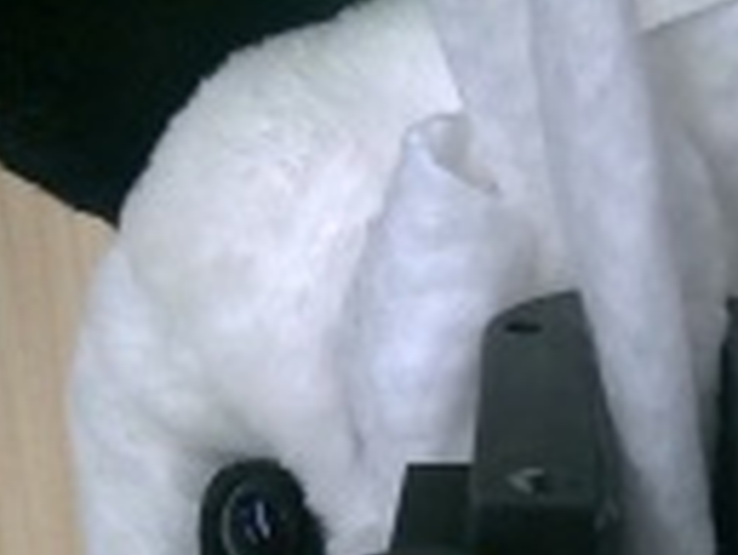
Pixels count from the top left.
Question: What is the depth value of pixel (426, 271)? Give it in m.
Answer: Depth: 0.10 metres.

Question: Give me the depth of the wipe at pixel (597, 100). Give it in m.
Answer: Roughly 0.09 metres.

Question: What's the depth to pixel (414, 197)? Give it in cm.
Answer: Depth: 11 centimetres.

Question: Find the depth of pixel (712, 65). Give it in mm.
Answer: The camera is 107 millimetres from pixel (712, 65).

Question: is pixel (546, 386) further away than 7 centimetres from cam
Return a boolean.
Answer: True

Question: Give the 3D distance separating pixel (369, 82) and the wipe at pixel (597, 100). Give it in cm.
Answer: I get 4 centimetres.

